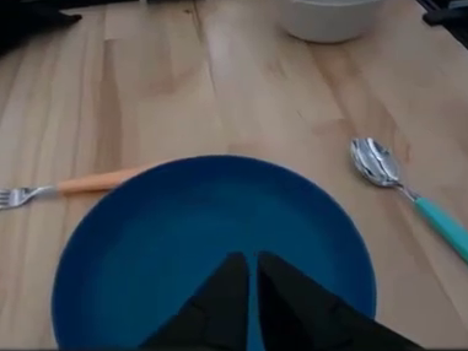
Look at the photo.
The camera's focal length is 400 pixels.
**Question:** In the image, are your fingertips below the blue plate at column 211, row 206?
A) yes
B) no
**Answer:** A)

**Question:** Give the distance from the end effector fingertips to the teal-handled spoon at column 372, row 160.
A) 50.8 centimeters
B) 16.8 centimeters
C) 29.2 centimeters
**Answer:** C)

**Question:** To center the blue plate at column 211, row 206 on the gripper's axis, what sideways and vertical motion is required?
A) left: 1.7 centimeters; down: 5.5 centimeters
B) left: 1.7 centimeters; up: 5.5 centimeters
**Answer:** A)

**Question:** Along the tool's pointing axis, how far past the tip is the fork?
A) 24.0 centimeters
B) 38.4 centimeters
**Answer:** A)

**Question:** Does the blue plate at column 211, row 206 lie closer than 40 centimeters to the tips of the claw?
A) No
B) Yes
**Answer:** B)

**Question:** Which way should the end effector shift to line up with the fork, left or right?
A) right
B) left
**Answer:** B)

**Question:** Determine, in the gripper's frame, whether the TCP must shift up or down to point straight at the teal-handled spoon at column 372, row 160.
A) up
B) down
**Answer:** B)

